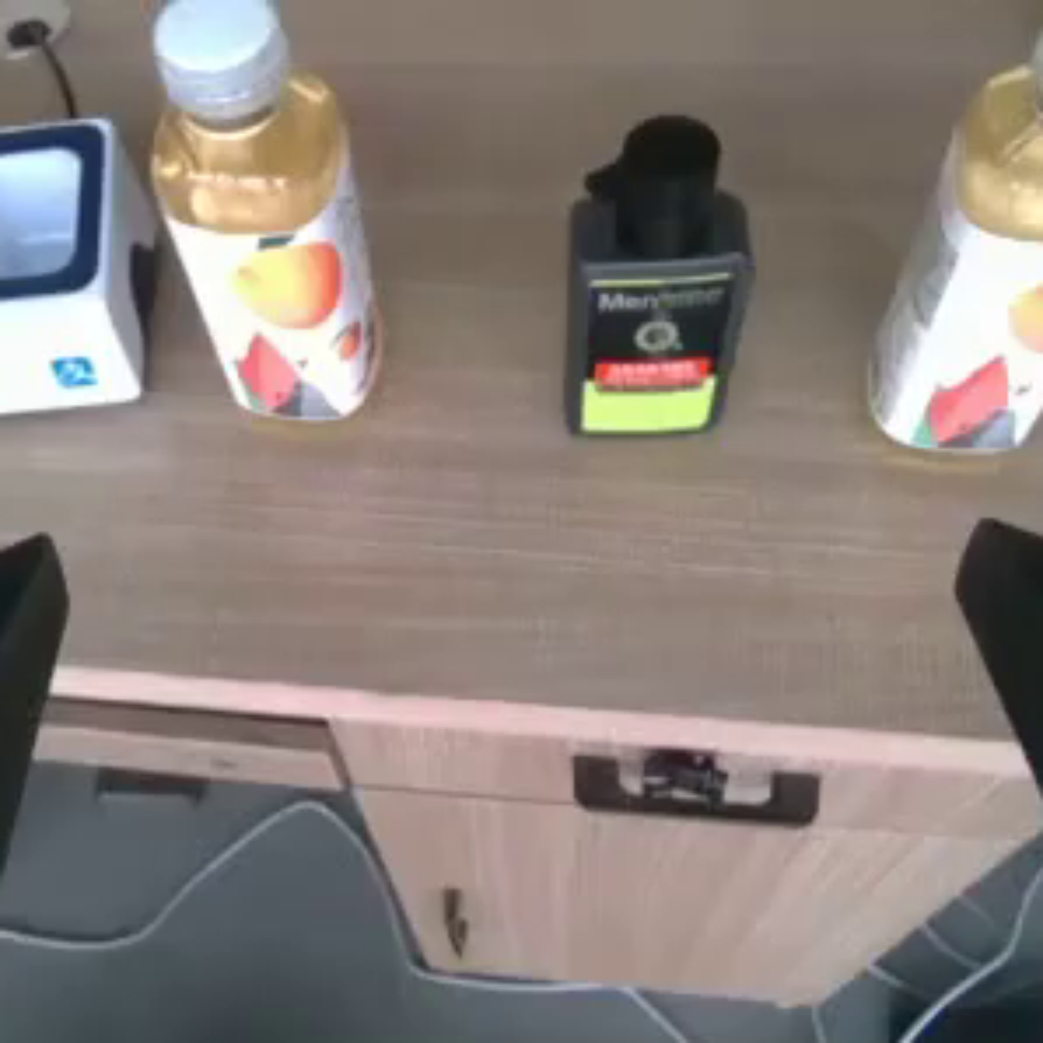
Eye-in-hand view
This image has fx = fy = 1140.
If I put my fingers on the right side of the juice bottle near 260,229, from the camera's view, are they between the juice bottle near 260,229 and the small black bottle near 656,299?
yes
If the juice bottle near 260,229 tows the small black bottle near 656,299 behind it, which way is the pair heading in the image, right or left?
left
